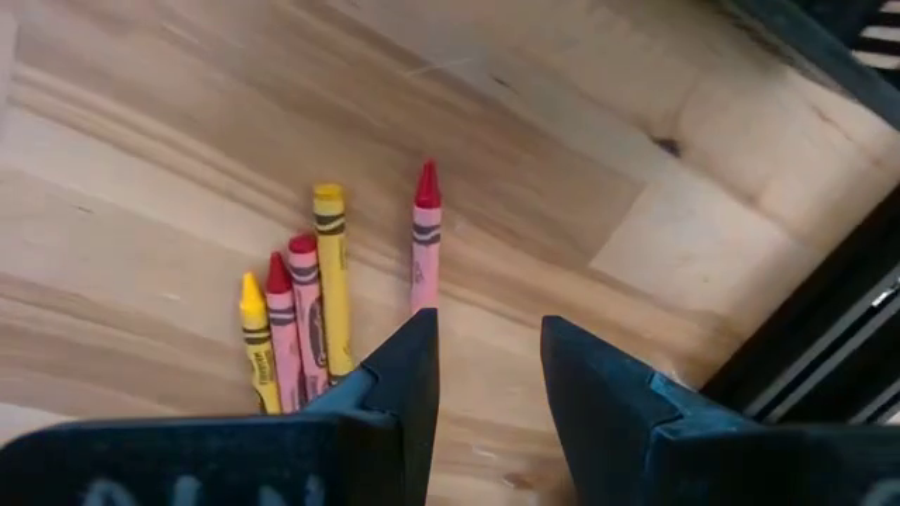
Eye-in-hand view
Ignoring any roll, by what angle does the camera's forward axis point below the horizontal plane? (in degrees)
approximately 61 degrees
